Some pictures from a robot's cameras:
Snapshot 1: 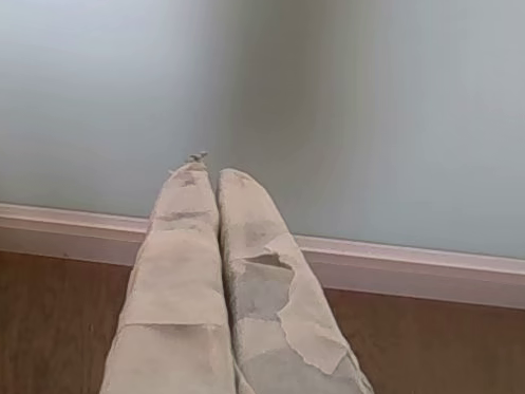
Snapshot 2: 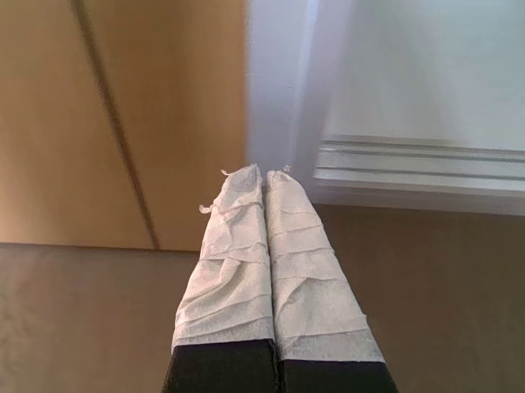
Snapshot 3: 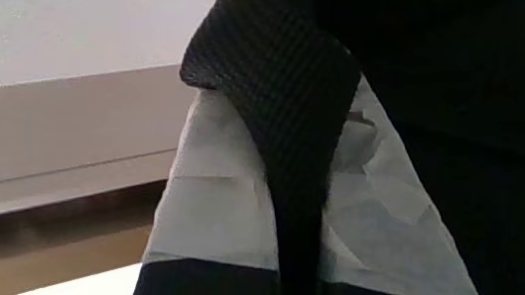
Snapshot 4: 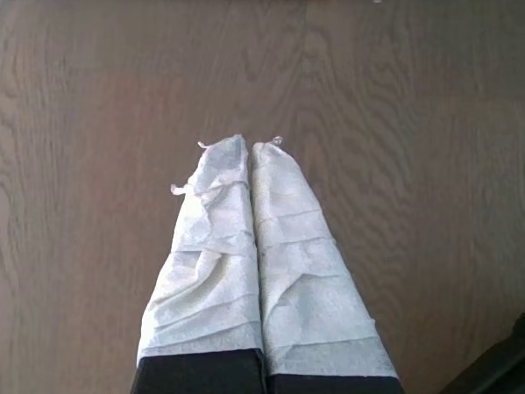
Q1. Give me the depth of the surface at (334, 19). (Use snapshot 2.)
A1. Around 57.3 cm.

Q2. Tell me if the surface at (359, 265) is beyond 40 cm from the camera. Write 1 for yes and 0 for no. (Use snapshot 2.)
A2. 1

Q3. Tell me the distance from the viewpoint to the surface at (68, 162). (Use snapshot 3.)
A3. I'd say 58.7 cm.

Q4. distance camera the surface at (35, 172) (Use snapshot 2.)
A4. 62.1 cm, roughly.

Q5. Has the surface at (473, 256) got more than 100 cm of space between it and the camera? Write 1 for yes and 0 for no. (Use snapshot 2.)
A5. 0

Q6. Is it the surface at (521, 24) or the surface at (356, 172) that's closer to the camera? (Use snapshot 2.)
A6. Looks like the surface at (356, 172).

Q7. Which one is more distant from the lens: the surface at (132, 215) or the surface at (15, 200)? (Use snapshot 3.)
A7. The surface at (132, 215) is further away.

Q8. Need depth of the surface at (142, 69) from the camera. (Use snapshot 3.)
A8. It's roughly 60.4 cm from the lens.

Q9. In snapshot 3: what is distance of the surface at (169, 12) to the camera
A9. About 61.0 cm from the camera.

